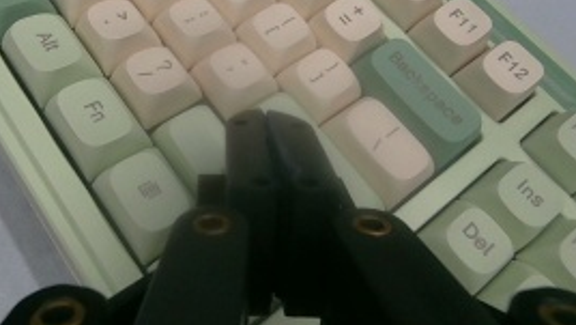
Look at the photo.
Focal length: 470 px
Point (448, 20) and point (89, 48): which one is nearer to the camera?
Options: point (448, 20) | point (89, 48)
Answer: point (89, 48)
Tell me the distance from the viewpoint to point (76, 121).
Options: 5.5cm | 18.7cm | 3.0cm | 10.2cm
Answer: 10.2cm
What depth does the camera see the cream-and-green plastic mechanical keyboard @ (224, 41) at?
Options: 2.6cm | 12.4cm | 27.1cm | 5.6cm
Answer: 12.4cm
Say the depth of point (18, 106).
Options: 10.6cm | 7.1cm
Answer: 10.6cm
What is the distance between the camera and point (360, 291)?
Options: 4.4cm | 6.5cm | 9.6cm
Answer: 6.5cm
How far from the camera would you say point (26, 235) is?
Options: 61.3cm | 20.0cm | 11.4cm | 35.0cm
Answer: 11.4cm
